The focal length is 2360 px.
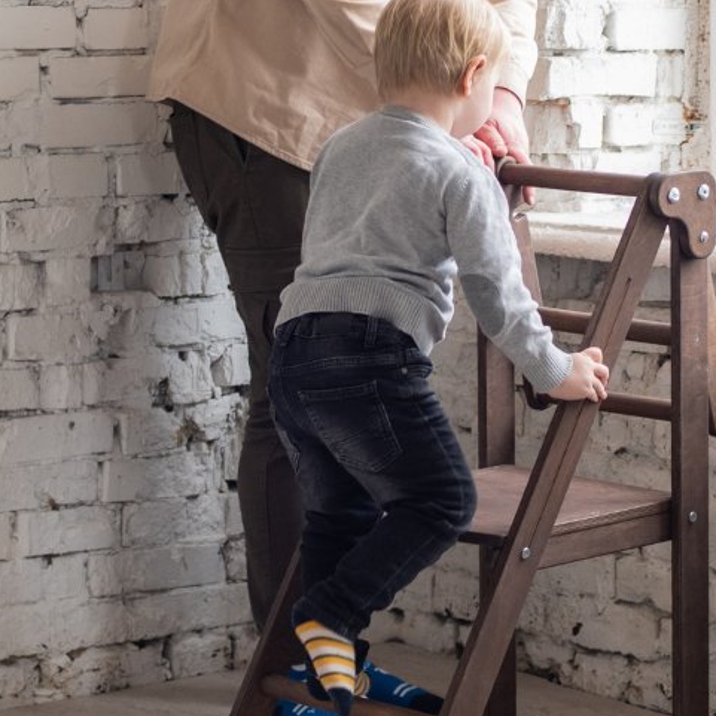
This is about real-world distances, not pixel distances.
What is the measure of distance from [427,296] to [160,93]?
30.1 inches

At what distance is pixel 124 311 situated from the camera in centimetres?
378

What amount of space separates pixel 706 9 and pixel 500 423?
864 millimetres

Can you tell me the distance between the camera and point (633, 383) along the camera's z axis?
368 centimetres

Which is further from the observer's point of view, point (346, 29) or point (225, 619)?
point (225, 619)

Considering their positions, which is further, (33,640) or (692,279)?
(33,640)

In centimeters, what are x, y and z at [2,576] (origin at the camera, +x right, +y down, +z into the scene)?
(-55, 34, 371)

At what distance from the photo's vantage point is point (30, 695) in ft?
12.4

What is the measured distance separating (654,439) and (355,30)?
85 centimetres

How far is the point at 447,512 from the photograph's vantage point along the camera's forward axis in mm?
3010

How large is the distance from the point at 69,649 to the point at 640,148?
48.3 inches

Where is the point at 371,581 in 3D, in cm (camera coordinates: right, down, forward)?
(2, 28, 302)

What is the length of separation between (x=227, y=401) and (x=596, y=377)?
102 centimetres

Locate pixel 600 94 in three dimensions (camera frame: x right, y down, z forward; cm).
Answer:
(39, -43, 381)

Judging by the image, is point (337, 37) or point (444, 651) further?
point (444, 651)

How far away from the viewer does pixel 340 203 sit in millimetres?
2976

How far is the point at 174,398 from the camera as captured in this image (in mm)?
3852

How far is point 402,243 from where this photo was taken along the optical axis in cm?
294

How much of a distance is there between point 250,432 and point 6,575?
1.45ft

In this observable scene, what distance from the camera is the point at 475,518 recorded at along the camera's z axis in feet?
10.2

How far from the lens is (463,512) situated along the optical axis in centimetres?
302
